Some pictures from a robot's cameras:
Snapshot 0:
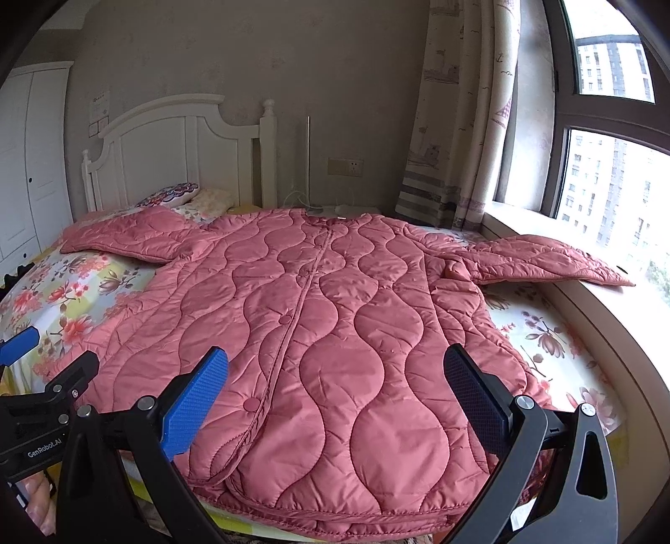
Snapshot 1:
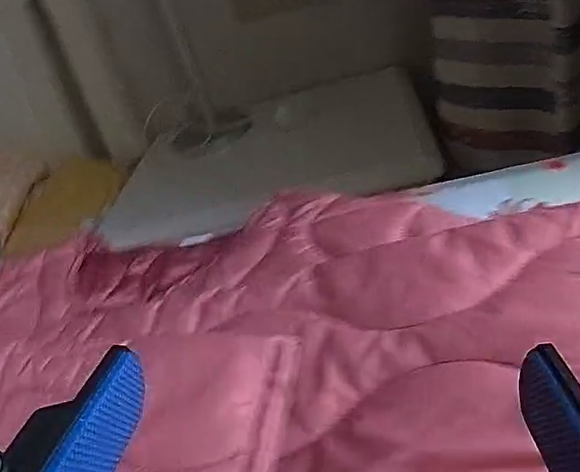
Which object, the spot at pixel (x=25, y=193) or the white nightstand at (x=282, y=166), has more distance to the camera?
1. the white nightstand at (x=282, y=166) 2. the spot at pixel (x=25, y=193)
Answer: 2.
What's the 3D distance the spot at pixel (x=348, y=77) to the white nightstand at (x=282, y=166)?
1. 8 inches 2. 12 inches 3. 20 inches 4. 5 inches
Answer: 2.
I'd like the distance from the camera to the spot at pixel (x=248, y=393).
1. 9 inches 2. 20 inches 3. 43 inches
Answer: 1.
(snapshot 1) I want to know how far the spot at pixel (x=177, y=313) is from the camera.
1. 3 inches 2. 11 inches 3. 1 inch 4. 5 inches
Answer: 2.
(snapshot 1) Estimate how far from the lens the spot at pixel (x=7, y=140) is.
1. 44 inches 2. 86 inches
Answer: 1.
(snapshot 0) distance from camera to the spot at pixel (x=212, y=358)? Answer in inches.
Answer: 4 inches.
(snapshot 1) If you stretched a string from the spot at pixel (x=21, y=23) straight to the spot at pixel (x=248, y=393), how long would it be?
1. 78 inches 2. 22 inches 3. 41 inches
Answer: 3.
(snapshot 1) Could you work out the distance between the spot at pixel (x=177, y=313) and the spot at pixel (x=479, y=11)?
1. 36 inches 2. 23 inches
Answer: 2.
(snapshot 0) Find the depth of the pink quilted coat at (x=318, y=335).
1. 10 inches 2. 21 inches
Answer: 1.
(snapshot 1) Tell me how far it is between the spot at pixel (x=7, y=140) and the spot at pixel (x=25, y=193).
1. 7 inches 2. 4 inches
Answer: 1.
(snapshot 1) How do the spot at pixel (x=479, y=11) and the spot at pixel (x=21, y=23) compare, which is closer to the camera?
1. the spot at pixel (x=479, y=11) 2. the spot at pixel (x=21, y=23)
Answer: 1.
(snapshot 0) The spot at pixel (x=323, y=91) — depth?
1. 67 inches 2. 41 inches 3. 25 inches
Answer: 2.
